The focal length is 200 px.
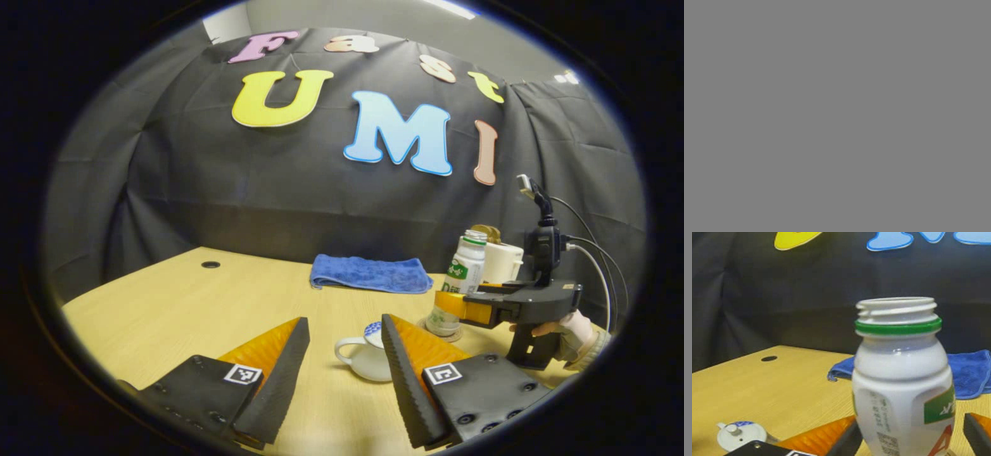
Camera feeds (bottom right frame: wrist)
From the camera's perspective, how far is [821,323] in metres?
0.621

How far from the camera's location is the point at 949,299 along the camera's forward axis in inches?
15.11

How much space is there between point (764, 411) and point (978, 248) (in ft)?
1.763

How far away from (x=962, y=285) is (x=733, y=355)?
3.069 feet

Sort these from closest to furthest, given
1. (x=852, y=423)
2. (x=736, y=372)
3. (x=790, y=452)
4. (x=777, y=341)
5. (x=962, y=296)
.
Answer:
(x=790, y=452), (x=852, y=423), (x=962, y=296), (x=736, y=372), (x=777, y=341)

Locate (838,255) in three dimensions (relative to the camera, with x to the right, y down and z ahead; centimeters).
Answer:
(-2.6, -27.8, 52.7)

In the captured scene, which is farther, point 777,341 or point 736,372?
point 777,341

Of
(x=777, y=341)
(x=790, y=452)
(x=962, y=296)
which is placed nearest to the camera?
(x=790, y=452)

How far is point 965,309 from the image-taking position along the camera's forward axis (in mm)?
367

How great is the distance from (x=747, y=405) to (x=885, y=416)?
0.322 m

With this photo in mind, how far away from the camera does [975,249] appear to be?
318 mm

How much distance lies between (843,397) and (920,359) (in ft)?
0.804

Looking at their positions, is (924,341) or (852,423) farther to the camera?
(852,423)

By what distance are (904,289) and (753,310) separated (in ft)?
2.065

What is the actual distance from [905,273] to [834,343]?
0.987ft

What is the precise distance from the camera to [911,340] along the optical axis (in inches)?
3.65

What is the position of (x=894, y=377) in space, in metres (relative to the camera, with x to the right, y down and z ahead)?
(0.025, 0.018, 0.092)

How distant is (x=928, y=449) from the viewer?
10.1cm

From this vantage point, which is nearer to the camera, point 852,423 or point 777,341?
point 852,423

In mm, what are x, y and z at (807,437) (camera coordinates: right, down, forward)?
(-24, 62, 110)

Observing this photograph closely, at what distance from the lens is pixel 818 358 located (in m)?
0.551

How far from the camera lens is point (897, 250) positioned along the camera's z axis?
0.424 meters

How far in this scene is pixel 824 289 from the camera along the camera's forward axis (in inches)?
22.86
